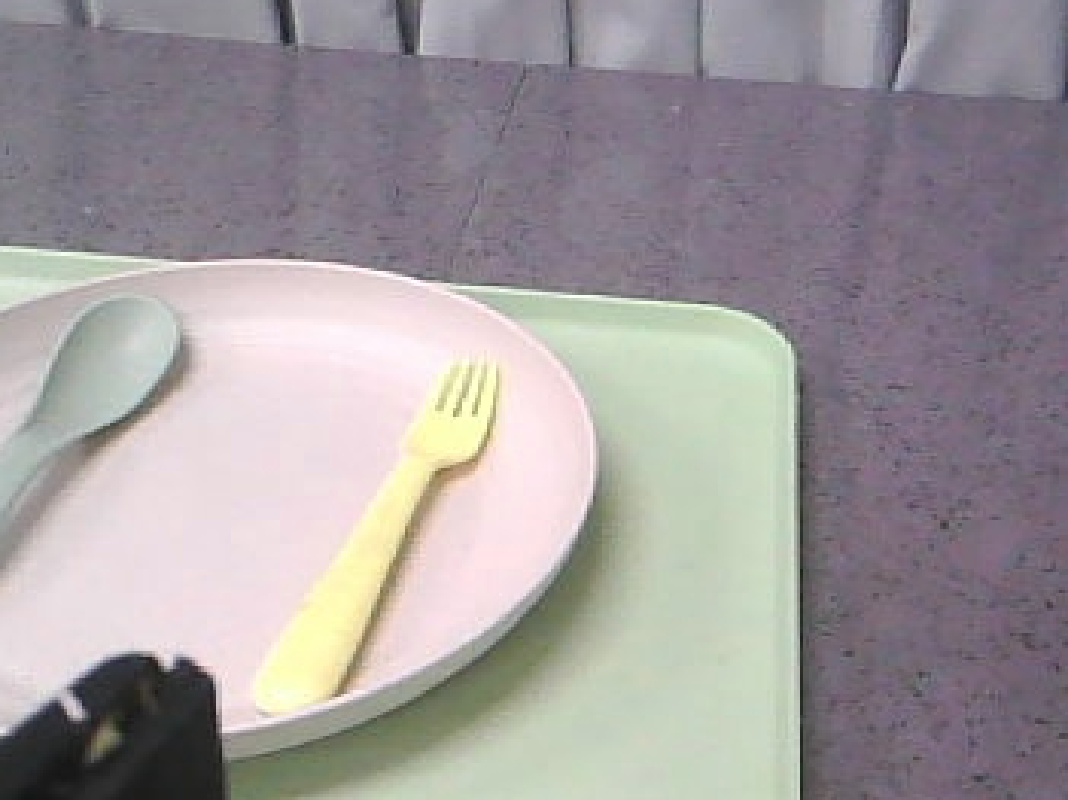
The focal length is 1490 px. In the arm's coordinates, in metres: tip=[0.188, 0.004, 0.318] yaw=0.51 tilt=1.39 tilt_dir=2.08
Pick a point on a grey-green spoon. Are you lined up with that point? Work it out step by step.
Grey-green spoon: pixel (111, 360)
Spot straight below the gripper: below the picture
Offset right in the picture ≈ -0.190 m
Offset up in the picture ≈ 0.349 m
Picture right, in the arm's axes = (cos(yaw), sin(yaw)) = (cos(0.51), sin(0.51)) = (0.873, 0.488)
Picture up, in the arm's axes = (-sin(yaw), cos(yaw)) = (-0.488, 0.873)
Move = offset right × picture right + offset up × picture up = -0.190 × (0.873, 0.488) + 0.349 × (-0.488, 0.873) = (-0.336, 0.212) m
New position = tip + move = (0.188, 0.004) + (-0.336, 0.212) = (-0.148, 0.216) m
Length of the move = √((-0.336)² + 0.212²) = 0.397 m
Lined up (within 0.02 m)? 0.397 ≥ 0.02, so no
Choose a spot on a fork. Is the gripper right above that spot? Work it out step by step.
Fork: pixel (308, 664)
Spot straight below the gripper: below the picture
Offset right in the picture ≈ -0.097 m
Offset up in the picture ≈ 0.214 m
Picture right, in the arm's axes = (cos(yaw), sin(yaw)) = (cos(0.51), sin(0.51)) = (0.873, 0.488)
Picture up, in the arm's axes = (-sin(yaw), cos(yaw)) = (-0.488, 0.873)
Move = offset right × picture right + offset up × picture up = -0.097 × (0.873, 0.488) + 0.214 × (-0.488, 0.873) = (-0.189, 0.139) m
New position = tip + move = (0.188, 0.004) + (-0.189, 0.139) = (-0.001, 0.143) m
Length of the move = √((-0.189)² + 0.139²) = 0.235 m
Lined up (within 0.02 m)? 0.235 ≥ 0.02, so no
